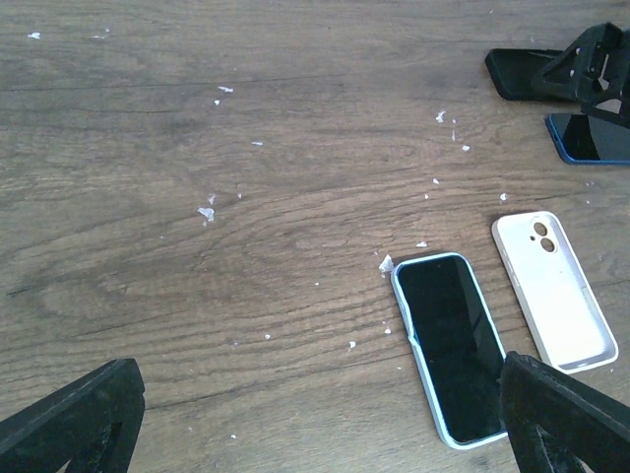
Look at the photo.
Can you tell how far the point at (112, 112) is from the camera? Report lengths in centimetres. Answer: ~35.0 centimetres
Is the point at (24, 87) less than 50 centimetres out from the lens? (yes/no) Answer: yes
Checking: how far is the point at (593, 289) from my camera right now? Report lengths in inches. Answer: ~15.0 inches
